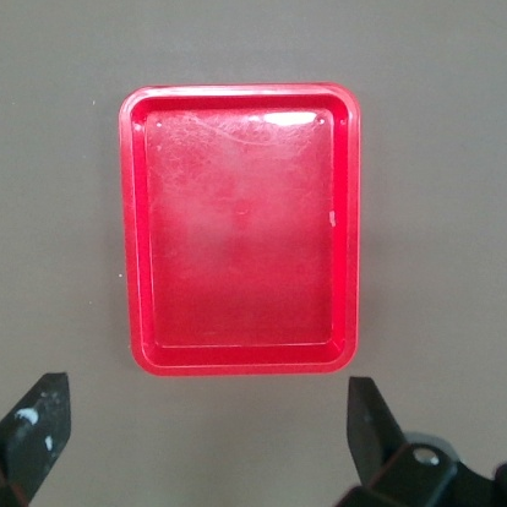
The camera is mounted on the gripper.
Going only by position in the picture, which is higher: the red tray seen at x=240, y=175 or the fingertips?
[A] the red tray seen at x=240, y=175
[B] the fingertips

[A] the red tray seen at x=240, y=175

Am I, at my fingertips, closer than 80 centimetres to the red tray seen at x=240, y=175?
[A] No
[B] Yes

[B] Yes

